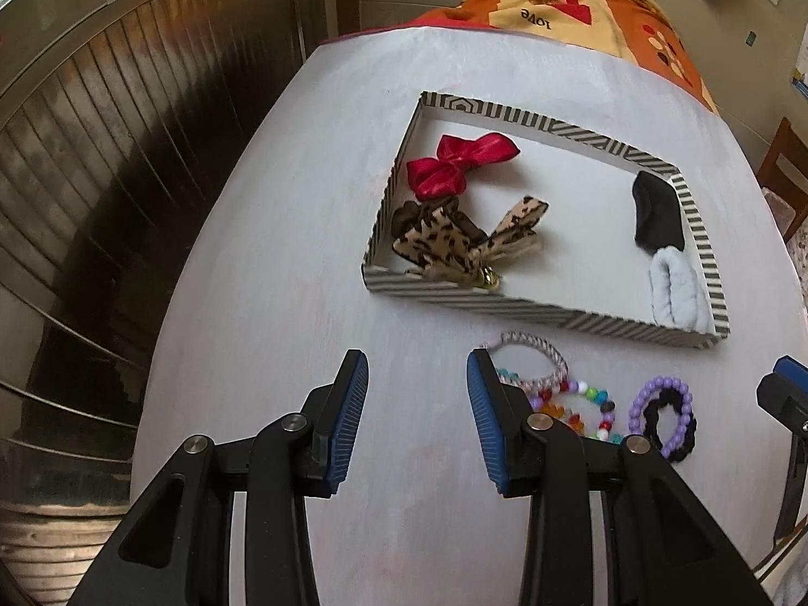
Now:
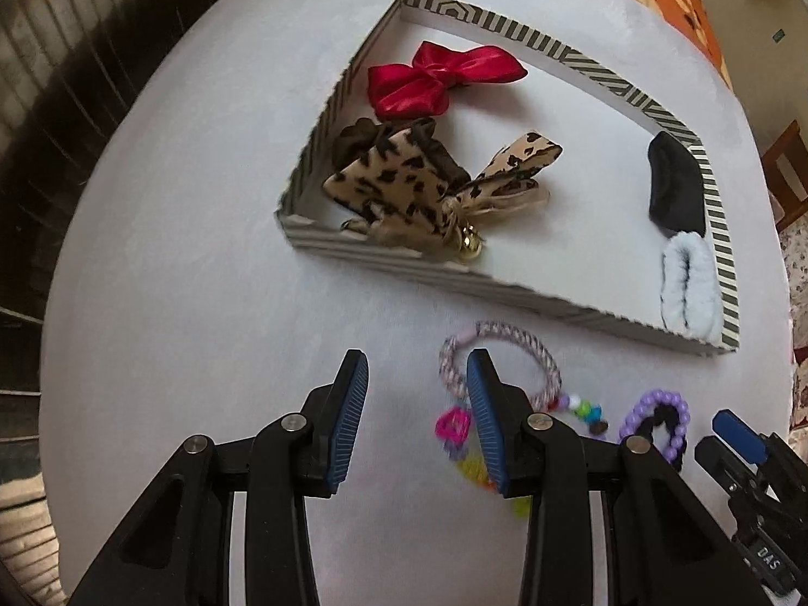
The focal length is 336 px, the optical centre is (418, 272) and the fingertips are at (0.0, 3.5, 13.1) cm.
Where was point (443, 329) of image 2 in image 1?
[477, 340]
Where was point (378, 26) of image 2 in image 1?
[409, 130]
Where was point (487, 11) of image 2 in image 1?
[487, 102]
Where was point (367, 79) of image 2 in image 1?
[407, 172]
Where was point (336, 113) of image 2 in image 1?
[390, 198]
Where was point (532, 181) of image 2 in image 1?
[531, 231]
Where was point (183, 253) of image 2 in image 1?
[287, 299]
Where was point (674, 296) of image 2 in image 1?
[662, 301]
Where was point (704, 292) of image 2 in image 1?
[684, 293]
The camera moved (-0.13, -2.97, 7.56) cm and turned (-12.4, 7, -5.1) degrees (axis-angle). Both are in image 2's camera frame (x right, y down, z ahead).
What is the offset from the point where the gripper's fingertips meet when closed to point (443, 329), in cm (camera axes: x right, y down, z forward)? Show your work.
In image 1: (477, 340)
Lens distortion: small
With the camera's turn undone = (477, 340) rotated by (12.4, -7, 5.1) degrees = (432, 269)
Disparity in y = 269 - 329 = -60 px
Pixels from centre = 269 - 272 = -3 px
Depth = (focal length × move down - pixels from centre × move ahead) / disparity = (336 × (-2.97) - (-3) × 7.56) / (-60) = (-997.92 - (-22.68)) / (-60) = -975.24 / (-60) = 16.3 cm
Right of the camera = (x - centre x) × depth / focal length = (443 - 418) × 16.3 / 336 = 1.2 cm
Down from the camera = (y - centre y) × depth / focal length = (329 - 272) × 16.3 / 336 = 2.8 cm
From the fingertips = (right, down, depth) - fingertips = (1.2, 2.8, 16.3) - (0.0, 3.5, 13.1) = (1.2, -0.7, 3.2) cm
If I closed now, would that point be between the fingertips? no
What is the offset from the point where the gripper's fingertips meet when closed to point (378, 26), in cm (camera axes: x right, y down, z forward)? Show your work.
In image 1: (409, 130)
Lens distortion: too large to triangulate
Depth ≈ 17.6 cm
Right of the camera ≈ -2.6 cm
Down from the camera ≈ -16.1 cm
From the fingertips = (right, down, depth) - fingertips = (-2.6, -16.1, 17.6) - (0.0, 3.5, 13.1) = (-2.6, -19.6, 4.5) cm
If I closed now, would that point be between the fingertips? no
